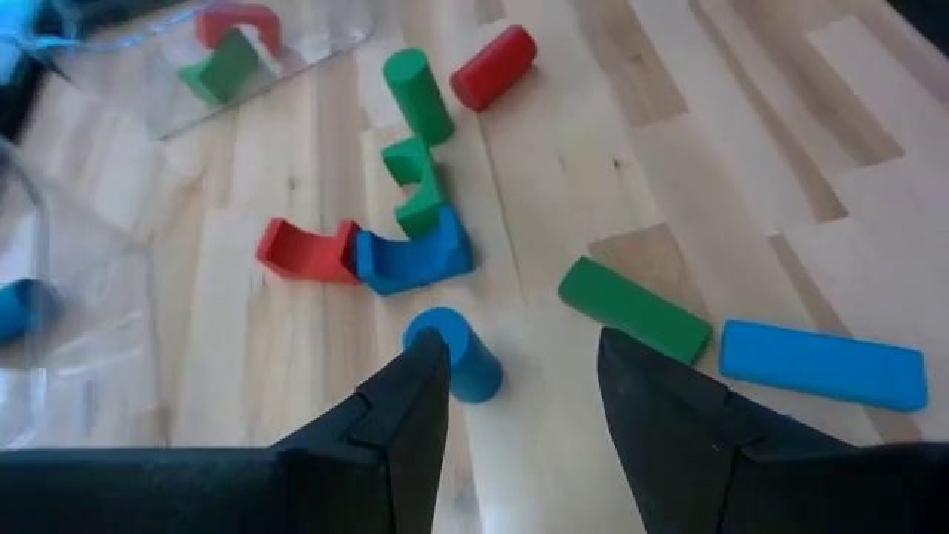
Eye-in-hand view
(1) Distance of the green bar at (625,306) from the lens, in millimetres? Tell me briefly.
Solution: The green bar at (625,306) lies at roughly 240 mm from the camera.
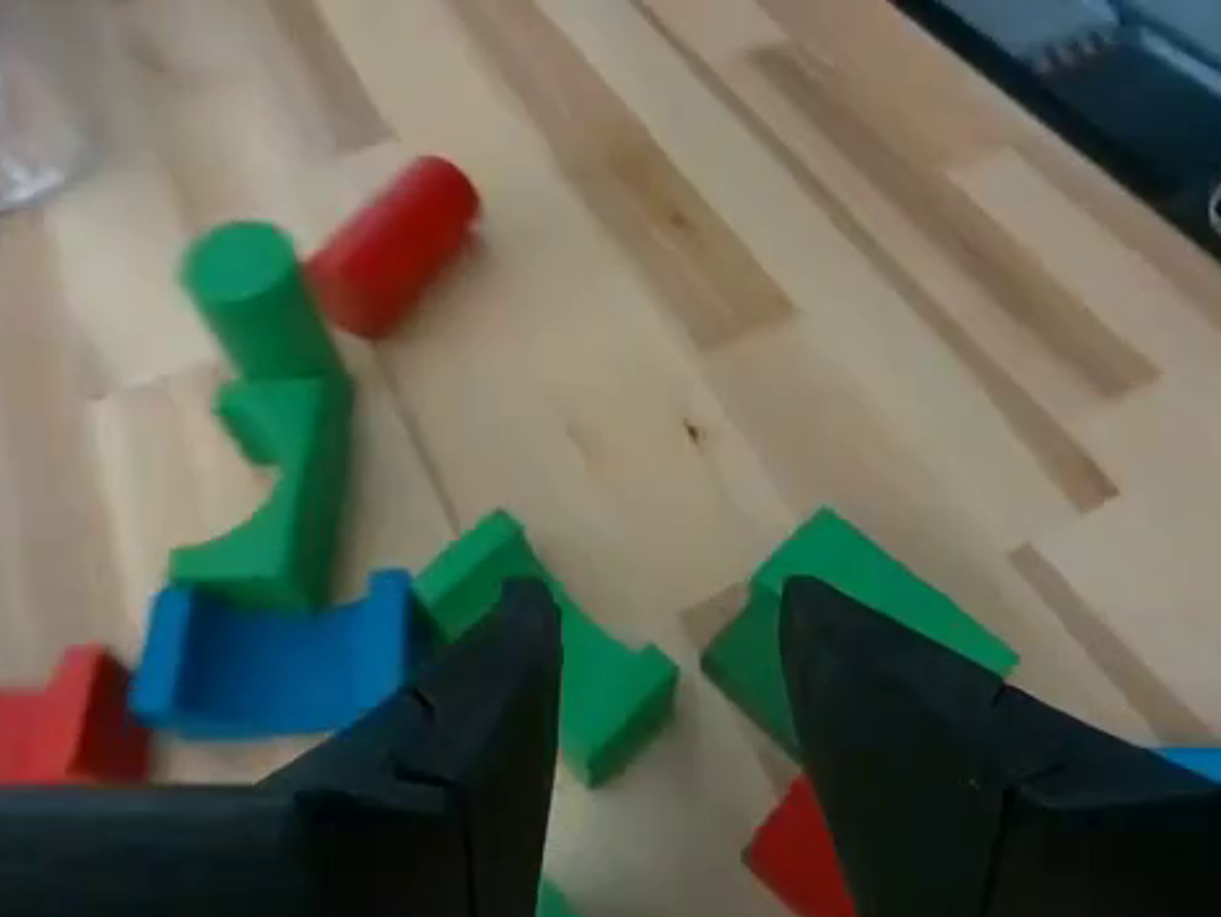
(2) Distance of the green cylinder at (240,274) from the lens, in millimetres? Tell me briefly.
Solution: The green cylinder at (240,274) lies at roughly 211 mm from the camera.
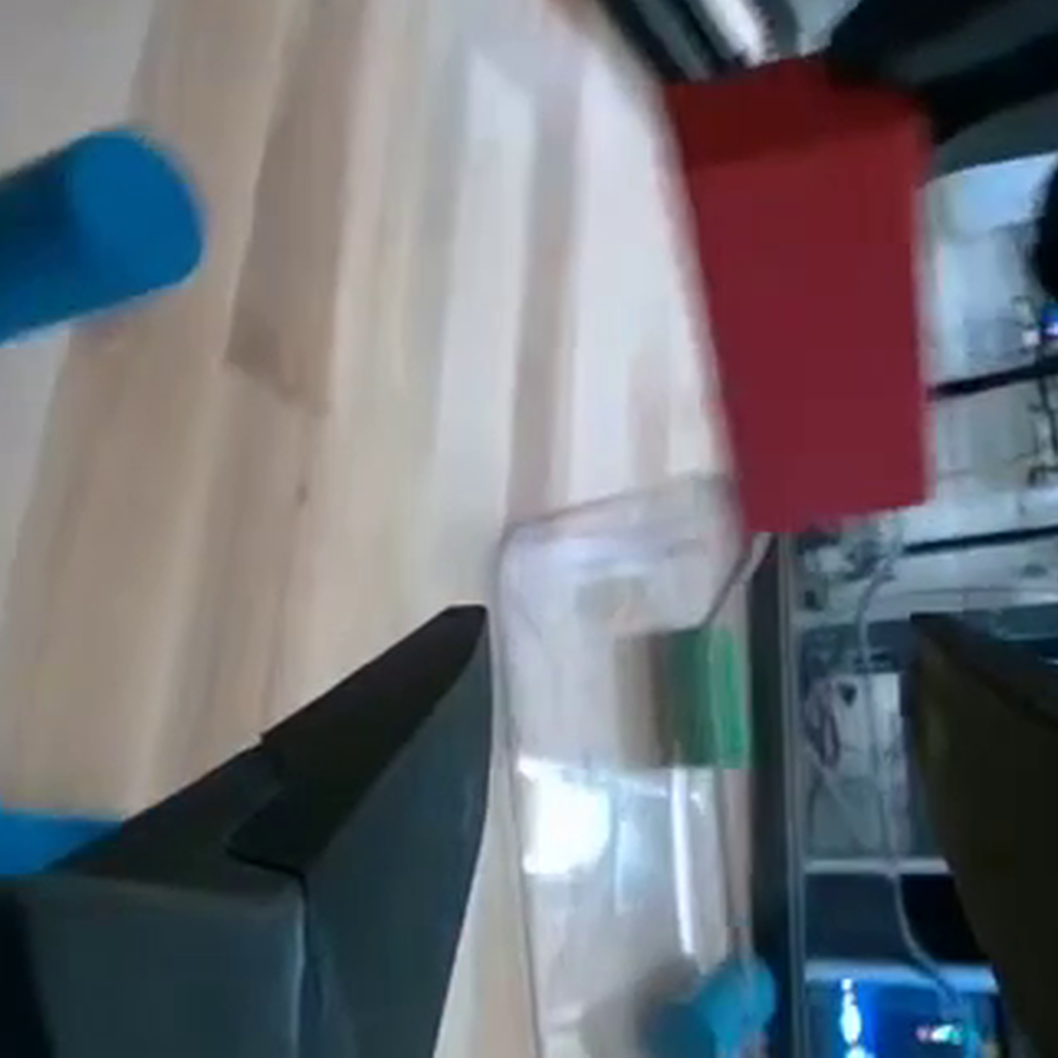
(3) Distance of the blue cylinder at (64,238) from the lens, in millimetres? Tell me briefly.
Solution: The blue cylinder at (64,238) lies at roughly 184 mm from the camera.
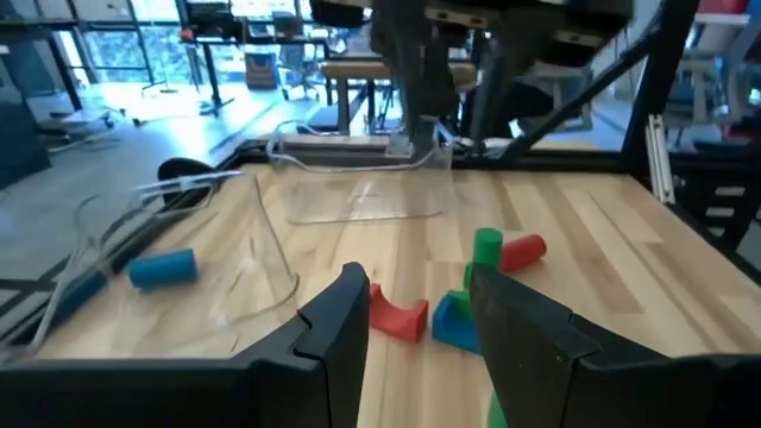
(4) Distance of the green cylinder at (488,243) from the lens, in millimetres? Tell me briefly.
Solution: The green cylinder at (488,243) lies at roughly 389 mm from the camera.
